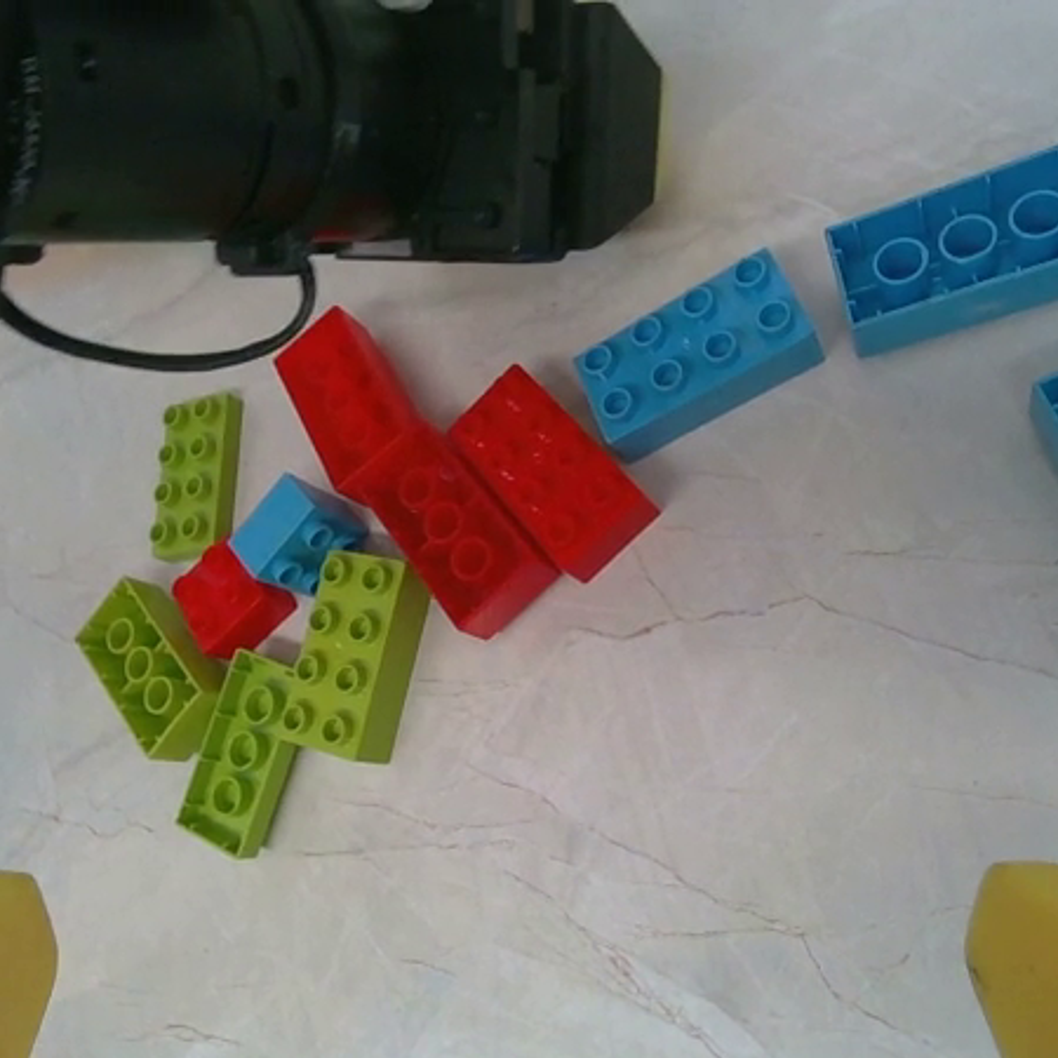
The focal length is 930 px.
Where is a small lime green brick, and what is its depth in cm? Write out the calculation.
Position in the image: (245, 765)
Edge pixels: (218, 844), (278, 663)
Size in the image = sqrt((278 - 218)**2 + (844 - 663)**2) = 191 px
Actual size ~ 6.3 cm
Depth = focal length * actual size / size in the image = 930 * 6.3 / 191 = 30.7 cm
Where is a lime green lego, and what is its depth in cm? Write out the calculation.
Position in the image: (139, 647)
Edge pixels: (111, 699), (193, 643)
Size in the image = sqrt((193 - 111)**2 + (699 - 643)**2) = 99 px
Actual size ~ 3.7 cm
Depth = focal length * actual size / size in the image = 930 * 3.7 / 99 = 34.8 cm
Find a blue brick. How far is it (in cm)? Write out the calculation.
Position in the image: (1033, 233)
Edge pixels: (956, 184), (1003, 313)
Size in the image = sqrt((1003 - 956)**2 + (313 - 184)**2) = 137 px
Actual size ~ 3.5 cm
Depth = focal length * actual size / size in the image = 930 * 3.5 / 137 = 23.8 cm
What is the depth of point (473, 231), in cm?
22.9
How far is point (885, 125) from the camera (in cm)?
27.1
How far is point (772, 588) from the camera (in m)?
0.254
